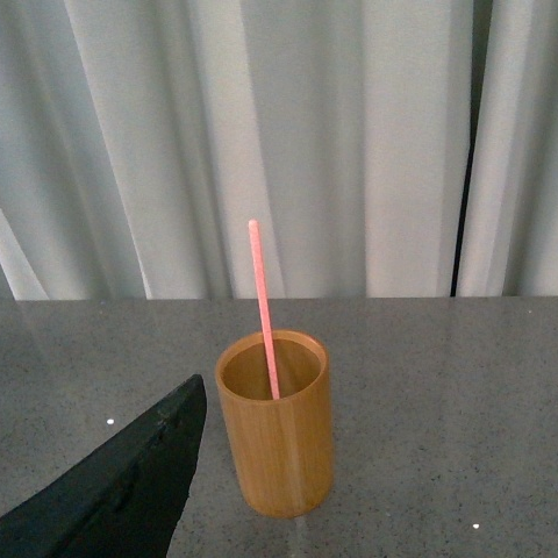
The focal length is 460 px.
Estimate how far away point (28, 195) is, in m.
0.57
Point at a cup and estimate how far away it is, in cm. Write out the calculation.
Location: (279, 436)
Opposite edges: (226, 426), (331, 420)
Size in pixels = sqrt((331 - 226)^2 + (426 - 420)^2) = 105 px
Actual size: about 7.5 cm
Distance = focal length * actual size / size in pixels = 460 * 7.5 / 105 = 32.9 cm
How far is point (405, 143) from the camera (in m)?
0.54
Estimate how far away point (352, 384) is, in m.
0.50
